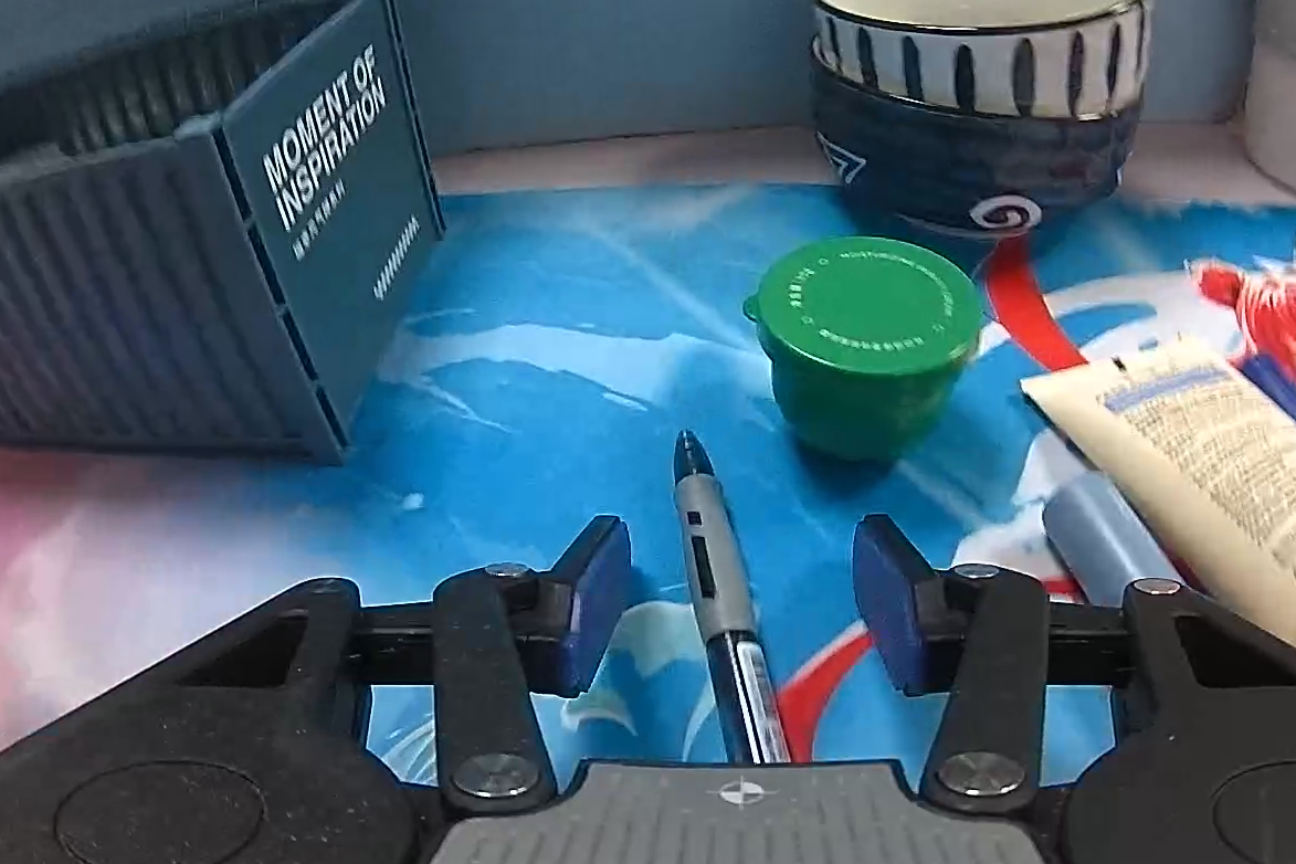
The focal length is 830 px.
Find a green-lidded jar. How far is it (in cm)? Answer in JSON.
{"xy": [866, 325], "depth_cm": 16.6}
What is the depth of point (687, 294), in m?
0.242
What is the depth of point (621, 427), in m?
0.201
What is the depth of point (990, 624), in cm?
8.2
